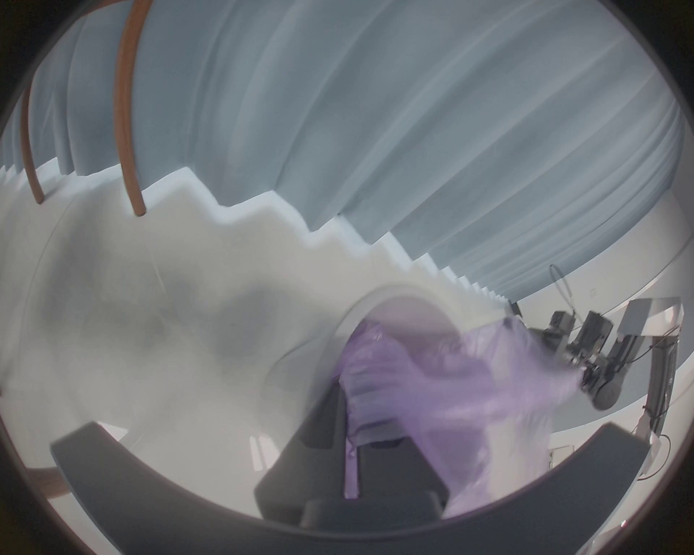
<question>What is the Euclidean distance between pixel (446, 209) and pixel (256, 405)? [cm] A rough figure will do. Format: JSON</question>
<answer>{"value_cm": 63}</answer>
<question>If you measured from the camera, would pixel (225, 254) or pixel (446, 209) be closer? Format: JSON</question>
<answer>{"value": "pixel (225, 254)"}</answer>
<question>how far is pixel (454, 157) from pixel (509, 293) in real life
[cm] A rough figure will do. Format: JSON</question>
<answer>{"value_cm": 160}</answer>
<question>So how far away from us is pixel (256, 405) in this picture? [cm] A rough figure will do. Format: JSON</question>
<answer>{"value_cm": 23}</answer>
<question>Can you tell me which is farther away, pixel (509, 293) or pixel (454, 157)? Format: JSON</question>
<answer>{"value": "pixel (509, 293)"}</answer>
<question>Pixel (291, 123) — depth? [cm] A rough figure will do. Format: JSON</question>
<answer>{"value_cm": 27}</answer>
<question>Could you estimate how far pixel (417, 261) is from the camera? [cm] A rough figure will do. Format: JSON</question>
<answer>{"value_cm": 69}</answer>
